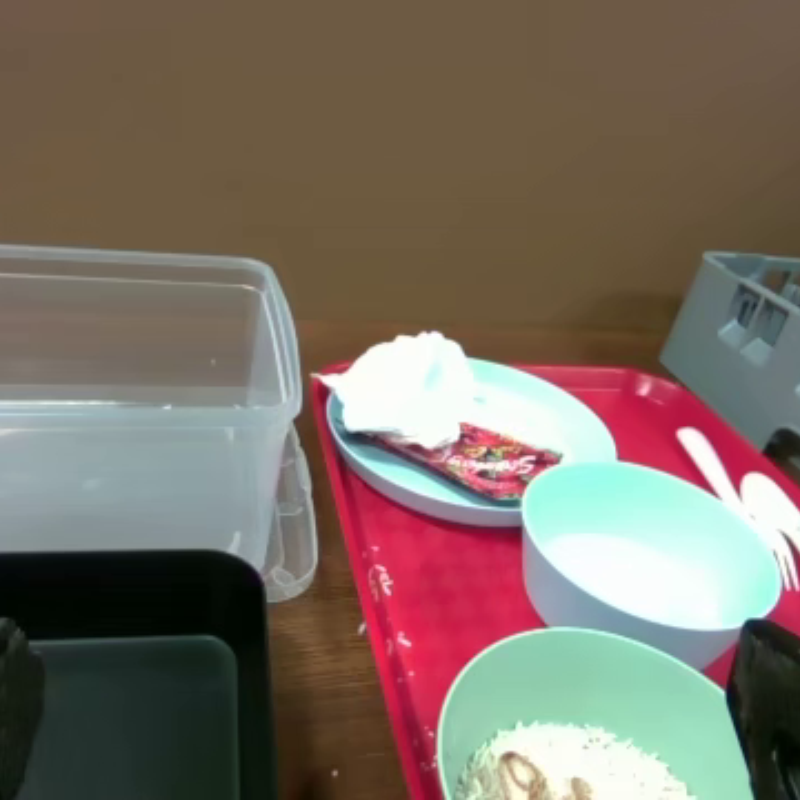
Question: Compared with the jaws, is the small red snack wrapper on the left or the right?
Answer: Right

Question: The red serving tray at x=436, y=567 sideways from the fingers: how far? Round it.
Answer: Right by 0.03 m

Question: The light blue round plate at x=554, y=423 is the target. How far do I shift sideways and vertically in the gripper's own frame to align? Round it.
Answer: Right by 0.12 m, then down by 0.16 m

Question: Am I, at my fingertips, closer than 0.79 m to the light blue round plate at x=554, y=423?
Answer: Yes

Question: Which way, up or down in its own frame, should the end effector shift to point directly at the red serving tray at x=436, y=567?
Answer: Down

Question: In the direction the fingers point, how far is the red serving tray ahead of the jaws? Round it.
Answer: Approximately 0.23 m

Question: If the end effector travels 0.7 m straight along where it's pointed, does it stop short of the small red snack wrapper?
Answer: No

